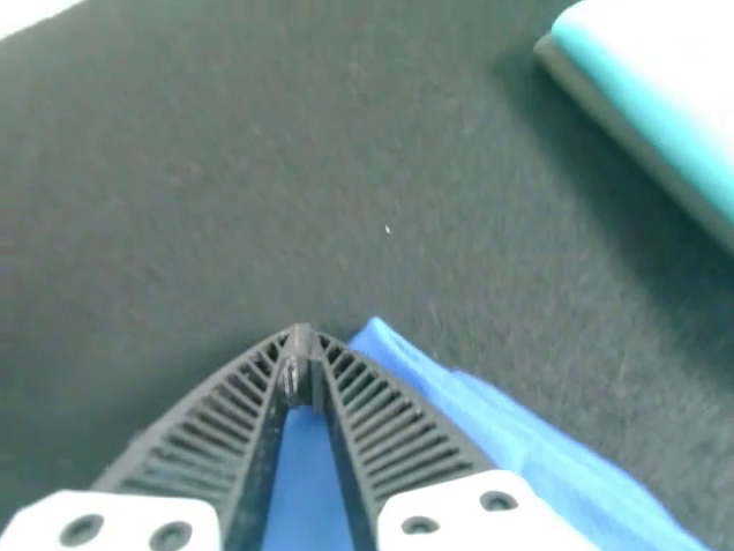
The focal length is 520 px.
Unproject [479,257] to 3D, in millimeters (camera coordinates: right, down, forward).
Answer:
(36, -6, 168)

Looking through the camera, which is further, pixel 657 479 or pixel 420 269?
pixel 420 269

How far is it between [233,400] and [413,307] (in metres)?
0.080

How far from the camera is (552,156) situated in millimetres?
172

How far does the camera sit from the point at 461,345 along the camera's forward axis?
157 millimetres

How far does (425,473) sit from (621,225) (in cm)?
10.2

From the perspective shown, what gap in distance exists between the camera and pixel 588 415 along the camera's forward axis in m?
0.131

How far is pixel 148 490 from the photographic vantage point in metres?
0.079

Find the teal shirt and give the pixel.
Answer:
(656, 92)

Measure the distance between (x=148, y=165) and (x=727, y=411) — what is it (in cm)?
20.4

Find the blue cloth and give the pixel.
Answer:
(517, 451)

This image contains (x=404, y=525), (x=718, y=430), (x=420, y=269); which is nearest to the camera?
(x=404, y=525)

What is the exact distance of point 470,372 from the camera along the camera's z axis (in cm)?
15.1

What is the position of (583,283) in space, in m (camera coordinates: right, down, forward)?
(0.061, 0.002, 0.148)

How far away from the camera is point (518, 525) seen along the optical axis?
2.84 inches

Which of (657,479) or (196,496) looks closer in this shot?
(196,496)

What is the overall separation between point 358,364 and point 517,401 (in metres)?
0.051

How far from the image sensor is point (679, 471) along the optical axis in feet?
0.383

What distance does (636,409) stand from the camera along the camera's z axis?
0.127m
